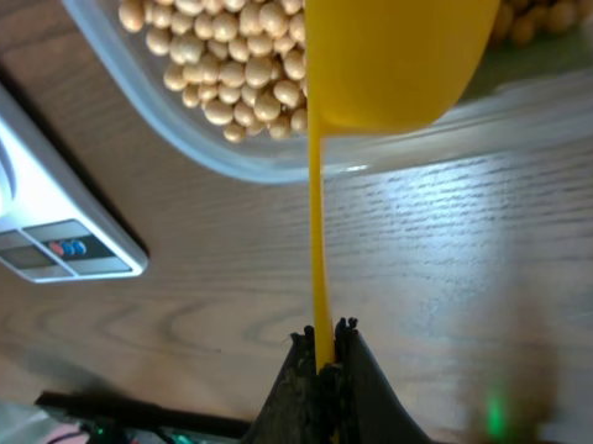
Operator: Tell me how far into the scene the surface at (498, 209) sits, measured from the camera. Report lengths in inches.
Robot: Roughly 7.0 in.
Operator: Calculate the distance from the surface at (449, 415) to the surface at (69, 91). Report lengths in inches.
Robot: Roughly 13.2 in.
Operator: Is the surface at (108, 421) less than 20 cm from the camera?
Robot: No.
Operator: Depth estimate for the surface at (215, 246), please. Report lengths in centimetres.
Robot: Roughly 26.7 cm.
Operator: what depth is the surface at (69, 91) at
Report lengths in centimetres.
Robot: Roughly 22.3 cm.
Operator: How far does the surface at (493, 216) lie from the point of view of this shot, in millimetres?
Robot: Roughly 181 mm.
